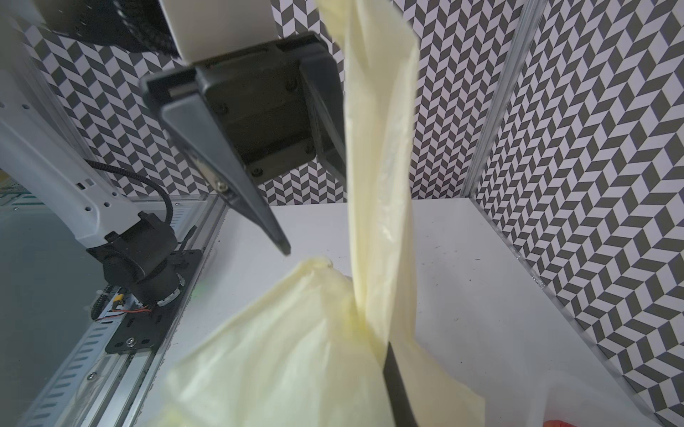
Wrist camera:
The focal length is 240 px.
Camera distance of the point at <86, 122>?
I'd estimate 0.541 metres.
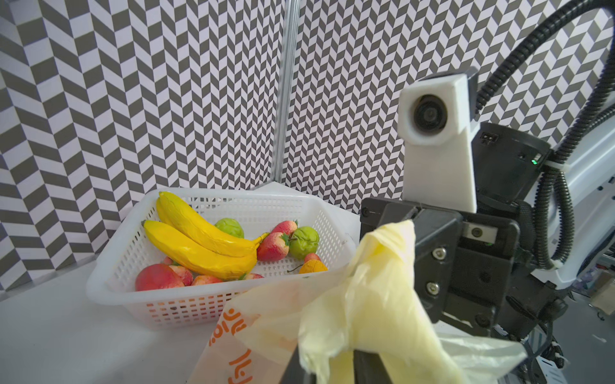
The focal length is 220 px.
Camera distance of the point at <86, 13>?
I'd estimate 0.305 metres.
